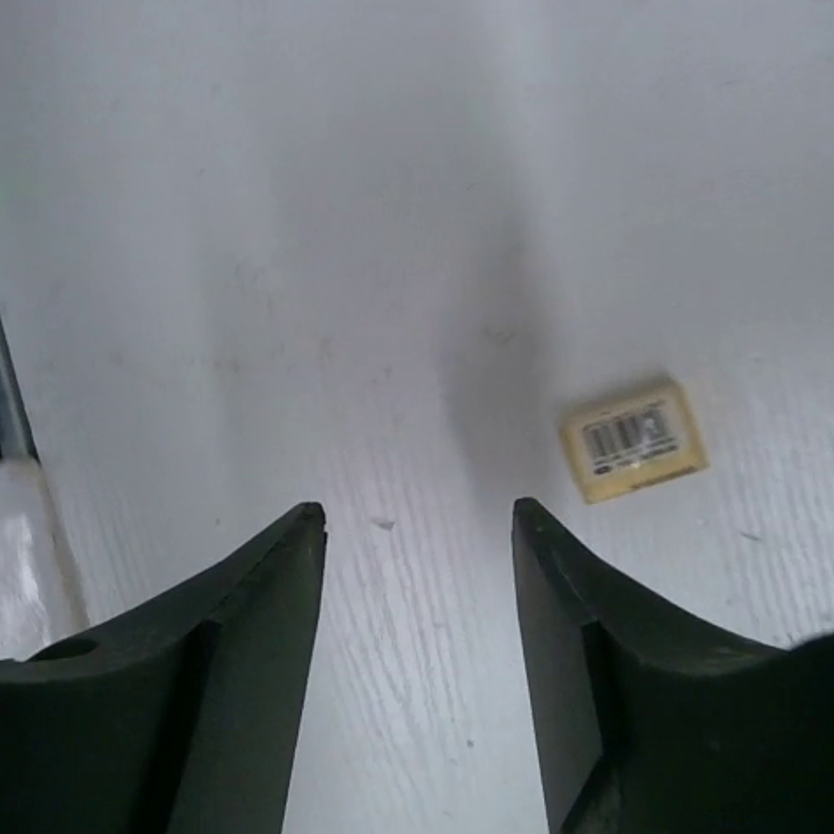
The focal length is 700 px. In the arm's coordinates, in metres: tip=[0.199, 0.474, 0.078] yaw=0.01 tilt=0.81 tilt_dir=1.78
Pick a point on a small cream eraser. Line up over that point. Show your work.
Small cream eraser: pixel (627, 443)
Where the gripper would land: (460, 479)
Offset right in the picture ≈ 0.046 m
Offset up in the picture ≈ 0.012 m
Picture right, in the arm's axes = (cos(yaw), sin(yaw)) = (cos(0.01), sin(0.01)) = (1.000, 0.010)
Picture up, in the arm's axes = (-sin(yaw), cos(yaw)) = (-0.010, 1.000)
Move = offset right × picture right + offset up × picture up = 0.046 × (1.000, 0.010) + 0.012 × (-0.010, 1.000) = (0.046, 0.012) m
Goal = tip + move = (0.199, 0.474) + (0.046, 0.012) = (0.245, 0.486) m
Distance to move = √(0.046² + 0.012²) = 0.048 m
Already lined up (within 0.02 m)? 0.048 ≥ 0.02, so no
